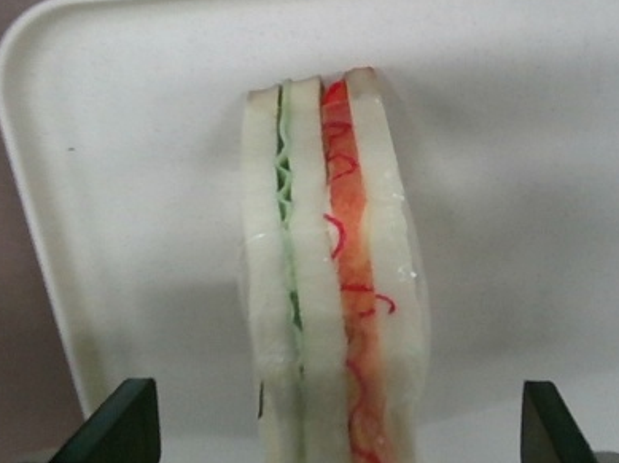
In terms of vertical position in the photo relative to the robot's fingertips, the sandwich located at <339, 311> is further up.
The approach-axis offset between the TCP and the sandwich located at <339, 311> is 0.9 centimetres.
